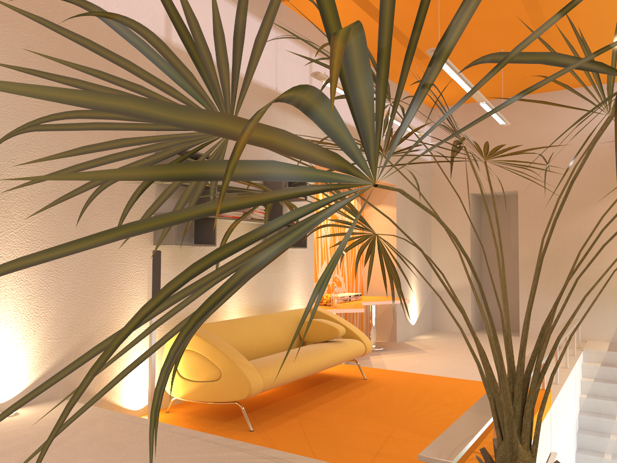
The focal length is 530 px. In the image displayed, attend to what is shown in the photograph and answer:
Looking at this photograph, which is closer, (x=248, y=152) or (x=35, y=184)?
(x=35, y=184)

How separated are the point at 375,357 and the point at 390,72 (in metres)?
4.37

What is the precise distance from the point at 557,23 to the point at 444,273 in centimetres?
495

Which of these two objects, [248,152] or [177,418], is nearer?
[177,418]

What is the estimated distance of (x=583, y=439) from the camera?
7.07 m

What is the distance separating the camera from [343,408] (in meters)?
4.49

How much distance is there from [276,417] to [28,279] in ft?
6.87

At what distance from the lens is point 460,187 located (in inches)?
398

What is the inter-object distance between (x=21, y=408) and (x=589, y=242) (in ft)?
28.2

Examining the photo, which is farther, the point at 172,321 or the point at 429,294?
the point at 429,294

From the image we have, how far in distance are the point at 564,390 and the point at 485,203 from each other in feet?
16.0

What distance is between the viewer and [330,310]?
665 centimetres

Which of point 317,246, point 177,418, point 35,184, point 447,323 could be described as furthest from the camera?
point 447,323

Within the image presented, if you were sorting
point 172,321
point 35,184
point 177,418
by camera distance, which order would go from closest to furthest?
1. point 35,184
2. point 177,418
3. point 172,321

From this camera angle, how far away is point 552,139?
929 centimetres

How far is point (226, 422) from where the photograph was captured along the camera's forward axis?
4.09 m

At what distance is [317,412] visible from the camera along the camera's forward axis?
14.3 ft

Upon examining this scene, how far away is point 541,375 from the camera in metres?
1.82

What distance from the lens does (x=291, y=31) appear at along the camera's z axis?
246 inches

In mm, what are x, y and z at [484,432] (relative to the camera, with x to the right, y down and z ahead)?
(1285, 1465, 3895)

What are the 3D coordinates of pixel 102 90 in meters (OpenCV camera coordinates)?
(-0.53, -0.36, 1.38)

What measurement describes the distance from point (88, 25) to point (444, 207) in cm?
768

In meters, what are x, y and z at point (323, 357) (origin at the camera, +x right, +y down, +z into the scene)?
(0.13, 1.12, 4.75)
